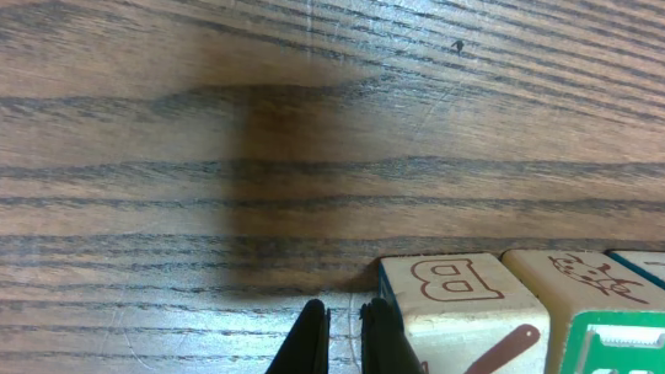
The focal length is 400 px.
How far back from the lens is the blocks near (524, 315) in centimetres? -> approx. 8.1 cm
